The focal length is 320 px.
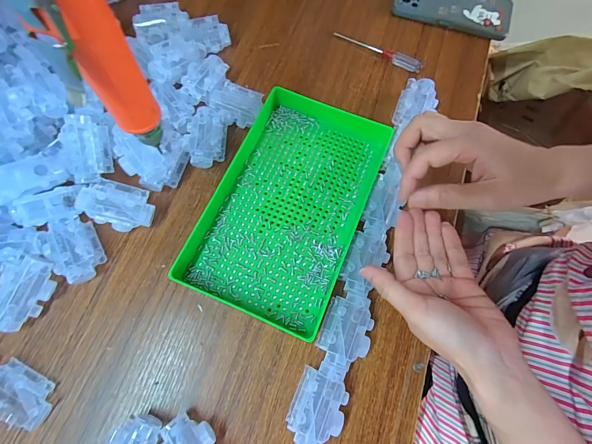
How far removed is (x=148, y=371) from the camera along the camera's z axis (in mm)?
305

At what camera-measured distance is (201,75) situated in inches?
14.87

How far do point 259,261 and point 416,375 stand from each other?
0.624 feet

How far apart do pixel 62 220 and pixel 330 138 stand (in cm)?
30.1

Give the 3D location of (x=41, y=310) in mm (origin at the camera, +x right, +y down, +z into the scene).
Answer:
(-251, 87, 315)

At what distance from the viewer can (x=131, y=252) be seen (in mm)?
341

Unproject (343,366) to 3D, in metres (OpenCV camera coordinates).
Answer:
(0.043, 0.131, 0.290)

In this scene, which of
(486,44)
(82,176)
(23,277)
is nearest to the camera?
(23,277)

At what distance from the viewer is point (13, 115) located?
1.062ft

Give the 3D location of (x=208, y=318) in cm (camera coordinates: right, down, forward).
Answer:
(-8.9, 9.8, 32.3)

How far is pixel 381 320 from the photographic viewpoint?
32.8cm

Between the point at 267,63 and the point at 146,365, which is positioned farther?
the point at 267,63

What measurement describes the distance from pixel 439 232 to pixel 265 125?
229 mm

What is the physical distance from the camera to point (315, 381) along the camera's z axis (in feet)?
0.933

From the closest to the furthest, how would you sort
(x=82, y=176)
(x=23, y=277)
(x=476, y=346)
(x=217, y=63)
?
(x=476, y=346)
(x=23, y=277)
(x=82, y=176)
(x=217, y=63)

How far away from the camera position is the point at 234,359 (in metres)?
0.312

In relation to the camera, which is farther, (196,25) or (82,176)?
(196,25)

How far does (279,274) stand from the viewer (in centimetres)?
32.9

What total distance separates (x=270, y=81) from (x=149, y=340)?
341 millimetres

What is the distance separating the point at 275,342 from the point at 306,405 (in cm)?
6.4

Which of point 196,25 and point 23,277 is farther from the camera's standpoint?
point 196,25

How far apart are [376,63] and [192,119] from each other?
256 mm

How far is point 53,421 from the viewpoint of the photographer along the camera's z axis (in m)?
0.289
